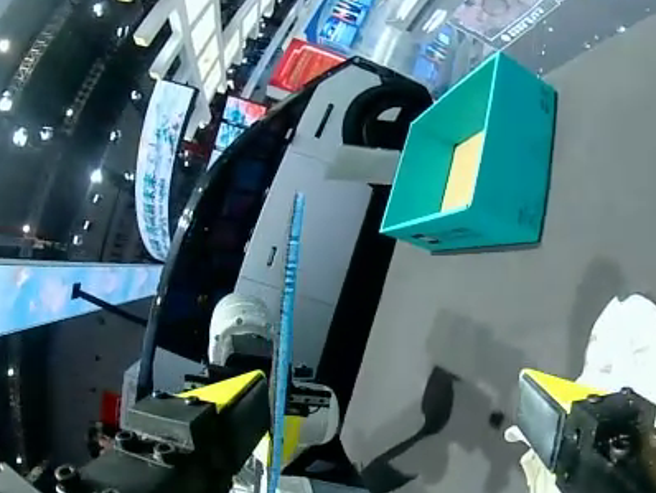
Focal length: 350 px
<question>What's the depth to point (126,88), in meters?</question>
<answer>Depth: 5.324 meters.</answer>
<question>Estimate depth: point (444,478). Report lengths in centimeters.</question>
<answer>Close to 47.3 centimeters.</answer>
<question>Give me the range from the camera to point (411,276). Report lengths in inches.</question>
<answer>About 34.9 inches from the camera.</answer>
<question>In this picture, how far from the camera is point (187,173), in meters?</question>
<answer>Looks like 6.183 meters.</answer>
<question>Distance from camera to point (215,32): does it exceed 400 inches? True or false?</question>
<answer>False</answer>
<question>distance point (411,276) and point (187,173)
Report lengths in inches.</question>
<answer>Roughly 244.8 inches.</answer>
